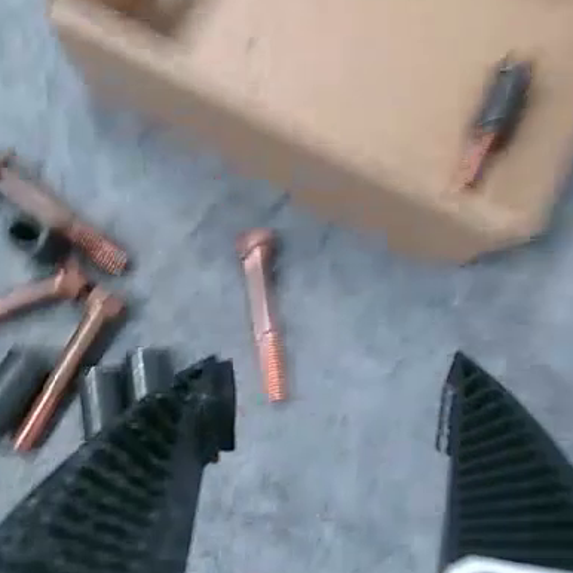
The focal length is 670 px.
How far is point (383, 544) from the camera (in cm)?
27.4
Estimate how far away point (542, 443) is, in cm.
10.5
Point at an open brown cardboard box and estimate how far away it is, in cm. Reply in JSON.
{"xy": [309, 165], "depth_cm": 25.3}
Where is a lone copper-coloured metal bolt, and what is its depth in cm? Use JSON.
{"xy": [260, 315], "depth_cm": 27.8}
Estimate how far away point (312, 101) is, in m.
0.303
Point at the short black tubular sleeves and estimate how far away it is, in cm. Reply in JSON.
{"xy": [103, 400], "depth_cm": 26.1}
